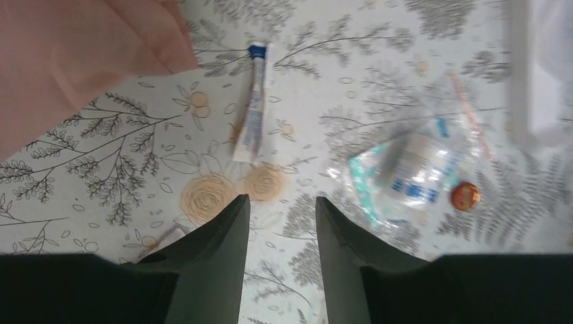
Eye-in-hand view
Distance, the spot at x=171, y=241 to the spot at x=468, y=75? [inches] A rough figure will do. 10 in
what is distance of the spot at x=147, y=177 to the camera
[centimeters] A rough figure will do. 20 cm
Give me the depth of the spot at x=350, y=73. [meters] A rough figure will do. 0.21 m
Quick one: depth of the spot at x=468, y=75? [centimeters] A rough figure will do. 24 cm
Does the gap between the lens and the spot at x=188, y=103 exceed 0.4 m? No
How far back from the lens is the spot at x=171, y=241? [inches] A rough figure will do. 8 in
